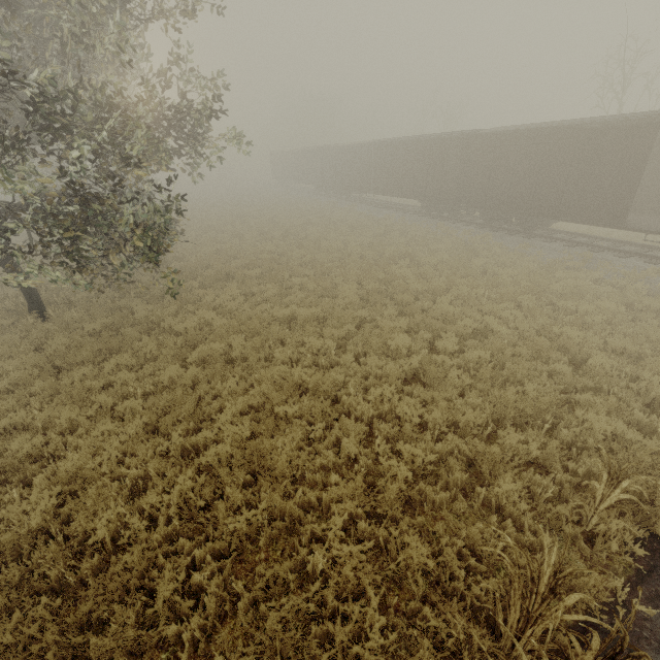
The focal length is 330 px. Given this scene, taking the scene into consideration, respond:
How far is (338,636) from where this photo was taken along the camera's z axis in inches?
132

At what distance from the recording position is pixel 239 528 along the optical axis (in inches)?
177

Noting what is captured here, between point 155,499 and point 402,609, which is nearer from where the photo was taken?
point 402,609

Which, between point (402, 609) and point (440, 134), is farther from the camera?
point (440, 134)

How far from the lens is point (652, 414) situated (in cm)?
657

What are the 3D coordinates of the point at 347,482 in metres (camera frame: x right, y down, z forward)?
(0.27, 2.42, 5.24)

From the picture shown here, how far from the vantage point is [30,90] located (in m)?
5.68

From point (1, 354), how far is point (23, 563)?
22.6 ft

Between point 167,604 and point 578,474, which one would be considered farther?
point 578,474

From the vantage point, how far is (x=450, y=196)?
19.9m

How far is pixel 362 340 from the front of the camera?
29.8ft

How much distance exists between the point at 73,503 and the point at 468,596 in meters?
5.40

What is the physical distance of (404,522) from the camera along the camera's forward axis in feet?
14.9

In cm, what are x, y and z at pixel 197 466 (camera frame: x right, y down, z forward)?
(-222, 229, 552)

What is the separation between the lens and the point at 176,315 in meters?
10.9

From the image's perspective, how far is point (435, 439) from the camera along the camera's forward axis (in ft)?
20.4

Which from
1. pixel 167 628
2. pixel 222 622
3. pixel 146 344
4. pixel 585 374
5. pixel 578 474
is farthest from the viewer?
pixel 146 344

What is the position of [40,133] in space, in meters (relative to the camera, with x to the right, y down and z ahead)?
(-5.78, -3.92, 6.59)

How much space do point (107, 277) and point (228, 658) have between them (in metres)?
10.5

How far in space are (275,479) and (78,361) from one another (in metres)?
6.46

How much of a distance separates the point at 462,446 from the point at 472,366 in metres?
2.72

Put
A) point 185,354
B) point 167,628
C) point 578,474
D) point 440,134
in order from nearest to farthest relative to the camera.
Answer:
point 167,628
point 578,474
point 185,354
point 440,134
